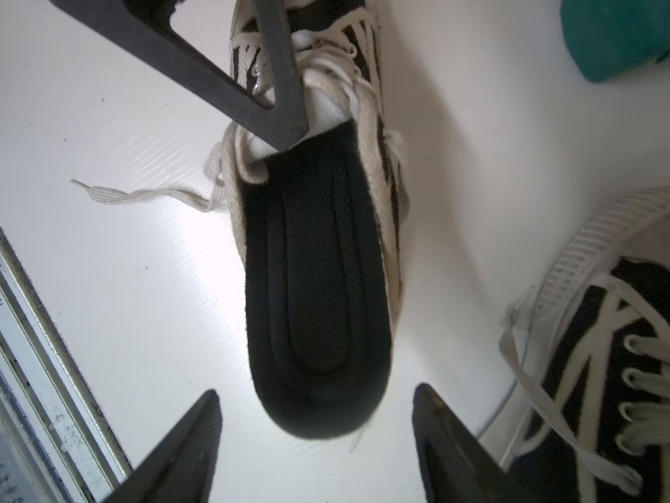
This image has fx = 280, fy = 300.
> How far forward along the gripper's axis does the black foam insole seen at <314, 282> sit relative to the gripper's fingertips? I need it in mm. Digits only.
42
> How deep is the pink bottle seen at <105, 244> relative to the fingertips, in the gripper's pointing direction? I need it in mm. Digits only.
Not visible.
